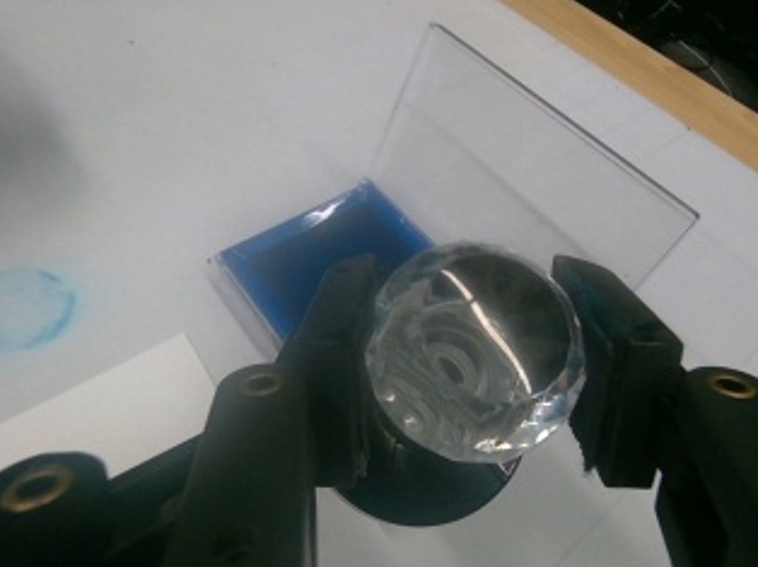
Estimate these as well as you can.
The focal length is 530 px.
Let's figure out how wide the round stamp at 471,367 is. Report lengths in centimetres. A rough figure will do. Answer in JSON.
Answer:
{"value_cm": 4}
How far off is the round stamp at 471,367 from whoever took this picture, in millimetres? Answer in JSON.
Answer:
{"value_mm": 85}
